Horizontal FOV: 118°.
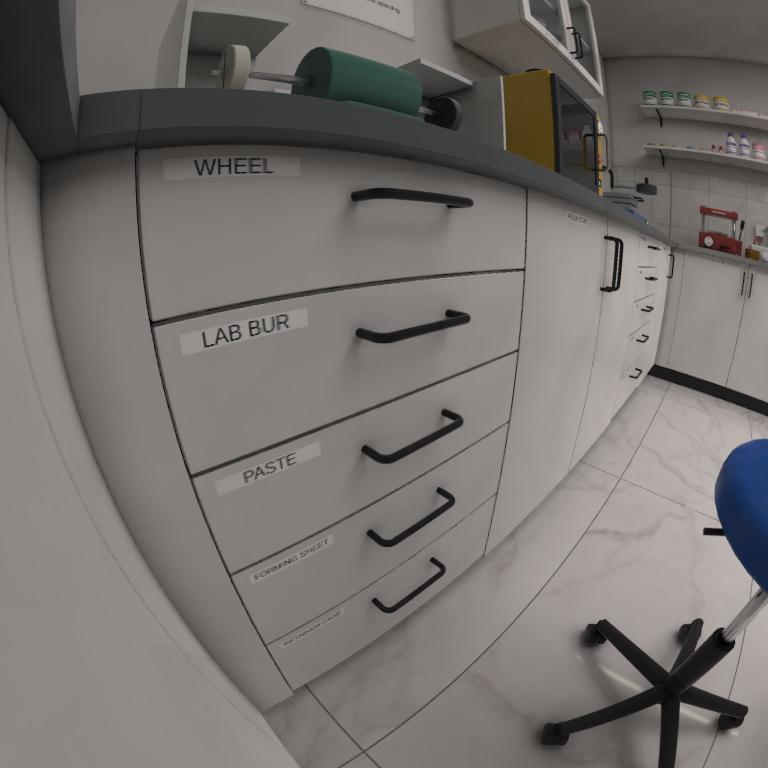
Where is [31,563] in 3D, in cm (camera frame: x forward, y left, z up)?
(6.0, 9.7, -4.9)

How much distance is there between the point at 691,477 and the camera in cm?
105.9

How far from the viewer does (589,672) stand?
1.722 ft

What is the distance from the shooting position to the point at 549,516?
998mm

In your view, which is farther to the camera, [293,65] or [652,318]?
[652,318]

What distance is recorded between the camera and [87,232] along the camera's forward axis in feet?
0.570

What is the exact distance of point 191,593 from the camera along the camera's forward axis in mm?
299

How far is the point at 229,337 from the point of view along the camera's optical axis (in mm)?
267

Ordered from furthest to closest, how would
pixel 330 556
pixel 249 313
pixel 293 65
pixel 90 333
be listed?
pixel 293 65 > pixel 330 556 > pixel 249 313 > pixel 90 333

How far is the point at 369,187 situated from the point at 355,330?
13.6 cm

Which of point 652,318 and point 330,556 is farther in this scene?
point 652,318

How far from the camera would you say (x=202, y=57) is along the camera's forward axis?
16.70 inches

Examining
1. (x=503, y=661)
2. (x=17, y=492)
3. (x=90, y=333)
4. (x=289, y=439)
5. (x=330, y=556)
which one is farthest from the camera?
(x=503, y=661)

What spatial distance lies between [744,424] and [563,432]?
1606mm

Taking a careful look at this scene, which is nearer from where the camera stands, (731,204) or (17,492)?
(17,492)

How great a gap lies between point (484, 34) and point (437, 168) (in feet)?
3.753

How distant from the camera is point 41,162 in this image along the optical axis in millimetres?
133

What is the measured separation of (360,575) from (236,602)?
0.186 metres

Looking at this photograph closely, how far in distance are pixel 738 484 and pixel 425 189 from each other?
47.2 centimetres

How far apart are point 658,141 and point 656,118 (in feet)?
0.632

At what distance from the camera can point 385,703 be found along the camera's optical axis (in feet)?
1.723

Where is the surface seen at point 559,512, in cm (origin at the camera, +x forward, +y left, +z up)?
(100.9, -53.9, -39.5)

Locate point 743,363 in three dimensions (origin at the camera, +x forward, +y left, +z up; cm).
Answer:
(144.7, -210.4, 12.0)
